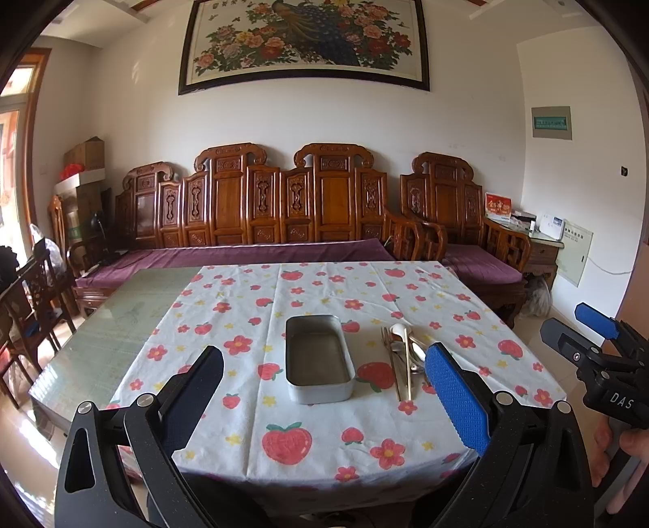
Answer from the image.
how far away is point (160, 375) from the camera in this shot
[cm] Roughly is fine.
43 cm
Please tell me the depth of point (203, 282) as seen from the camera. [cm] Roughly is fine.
83 cm
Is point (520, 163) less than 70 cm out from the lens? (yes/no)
no
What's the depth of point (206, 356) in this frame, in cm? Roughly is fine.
10 cm
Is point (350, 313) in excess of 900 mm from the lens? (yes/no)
no
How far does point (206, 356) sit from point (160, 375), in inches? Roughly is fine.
19 in
